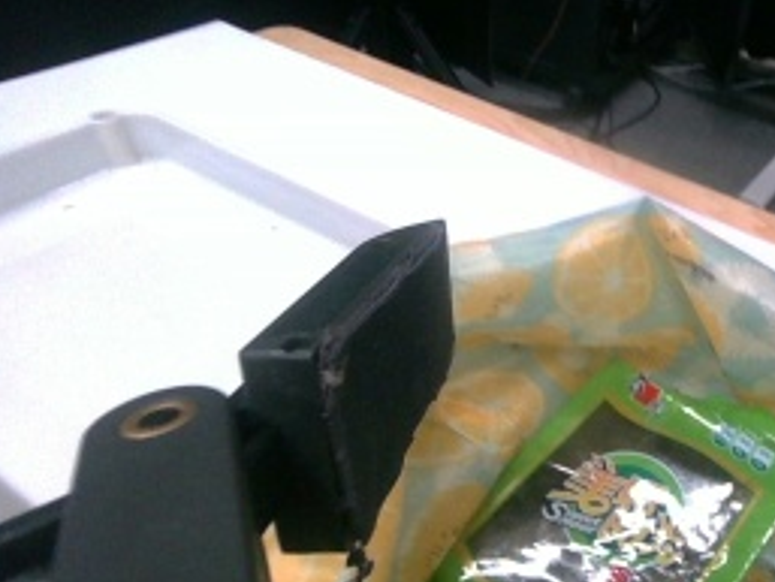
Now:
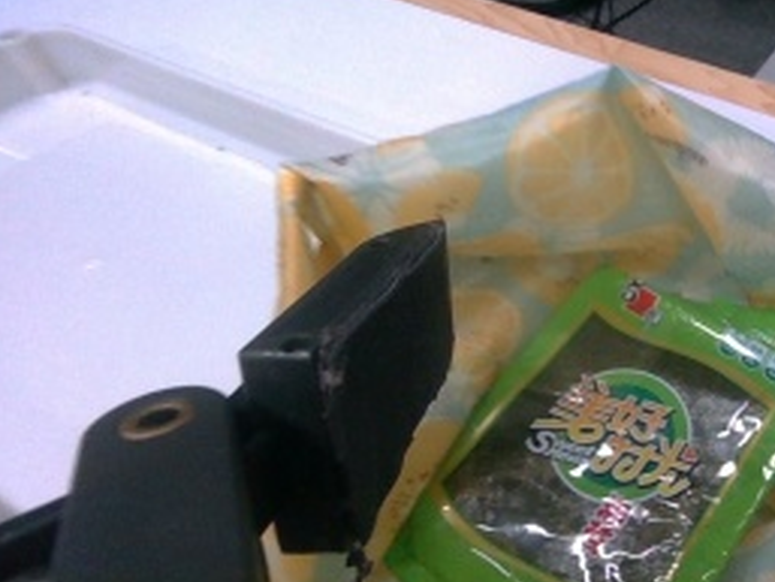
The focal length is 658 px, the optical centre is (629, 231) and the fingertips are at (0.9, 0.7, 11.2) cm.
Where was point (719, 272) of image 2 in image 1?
[715, 373]
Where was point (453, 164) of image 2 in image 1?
[513, 266]
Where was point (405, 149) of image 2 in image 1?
[477, 251]
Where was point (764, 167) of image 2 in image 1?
[761, 287]
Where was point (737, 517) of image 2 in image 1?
out of view
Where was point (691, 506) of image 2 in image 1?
[684, 575]
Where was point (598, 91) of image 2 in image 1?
[631, 217]
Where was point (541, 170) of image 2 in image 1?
[580, 276]
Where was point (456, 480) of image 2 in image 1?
[479, 540]
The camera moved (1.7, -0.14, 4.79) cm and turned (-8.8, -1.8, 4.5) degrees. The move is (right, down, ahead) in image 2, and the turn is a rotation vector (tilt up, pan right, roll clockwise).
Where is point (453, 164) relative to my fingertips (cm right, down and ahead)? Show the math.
Match in image 1: (513, 266)
Lens distortion: small
With the camera's turn undone = (513, 266) rotated by (8.8, 1.8, -4.5) degrees = (533, 173)
Disparity in x = 533 - 453 = 80 px
Pixels from centre = 533 - 629 = -96 px
Depth = (focal length * move right - pixels from centre * move ahead) / disparity = (658 * 1.7 - (-96) * 4.79) / 80 = (1118.6 - (-459.84)) / 80 = 1578.44 / 80 = 19.7 cm
Right of the camera = (x - centre x) * depth / focal length = (453 - 629) * 19.7 / 658 = -5.3 cm
Down from the camera = (y - centre y) * depth / focal length = (164 - 231) * 19.7 / 658 = -2.0 cm
Offset = (right, down, depth) - fingertips = (-5.3, -2.0, 19.7) - (0.9, 0.7, 11.2) = (-6.2, -2.7, 8.5) cm
Between the fingers? no
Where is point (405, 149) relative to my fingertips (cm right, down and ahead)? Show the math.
Match in image 1: (477, 251)
Lens distortion: small
With the camera's turn undone = (477, 251) rotated by (8.8, 1.8, -4.5) degrees = (496, 161)
Disparity in x = 496 - 405 = 91 px
Pixels from centre = 496 - 629 = -133 px
Depth = (focal length * move right - pixels from centre * move ahead) / disparity = (658 * 1.7 - (-133) * 4.79) / 91 = (1118.6 - (-637.07)) / 91 = 1755.67 / 91 = 19.3 cm
Right of the camera = (x - centre x) * depth / focal length = (405 - 629) * 19.3 / 658 = -6.6 cm
Down from the camera = (y - centre y) * depth / focal length = (149 - 231) * 19.3 / 658 = -2.4 cm
Offset = (right, down, depth) - fingertips = (-6.6, -2.4, 19.3) - (0.9, 0.7, 11.2) = (-7.5, -3.1, 8.1) cm
Between the fingers? no
